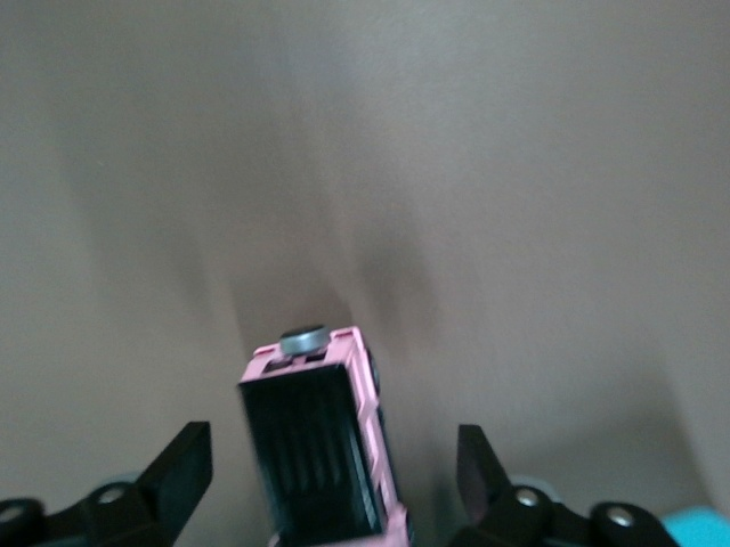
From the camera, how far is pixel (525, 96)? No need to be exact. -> approx. 199 millimeters
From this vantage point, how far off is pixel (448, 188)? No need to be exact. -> approx. 203 millimeters
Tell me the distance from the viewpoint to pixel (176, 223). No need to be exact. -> approx. 211 millimeters
